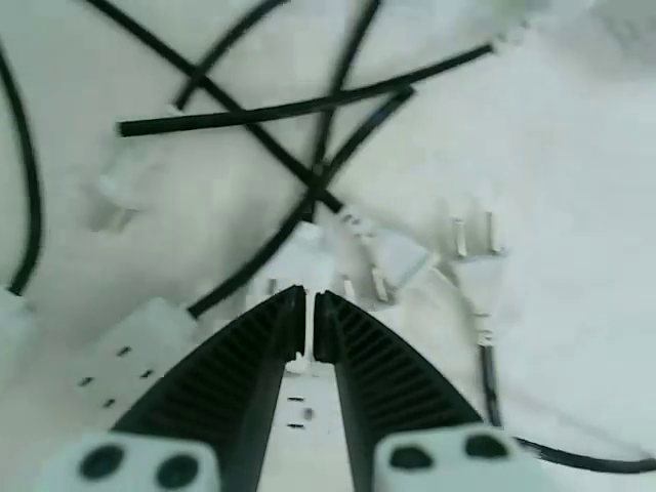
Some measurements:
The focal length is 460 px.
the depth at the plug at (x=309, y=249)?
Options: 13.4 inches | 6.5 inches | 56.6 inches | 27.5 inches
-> 6.5 inches
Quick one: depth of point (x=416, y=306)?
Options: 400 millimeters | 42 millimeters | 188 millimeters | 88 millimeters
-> 188 millimeters
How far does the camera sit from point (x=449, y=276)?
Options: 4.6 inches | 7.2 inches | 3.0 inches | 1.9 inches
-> 7.2 inches
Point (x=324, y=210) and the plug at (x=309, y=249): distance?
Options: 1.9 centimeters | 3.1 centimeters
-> 1.9 centimeters
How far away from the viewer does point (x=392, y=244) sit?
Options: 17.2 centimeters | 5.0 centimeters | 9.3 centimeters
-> 17.2 centimeters
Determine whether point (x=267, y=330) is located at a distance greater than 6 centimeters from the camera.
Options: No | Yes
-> Yes
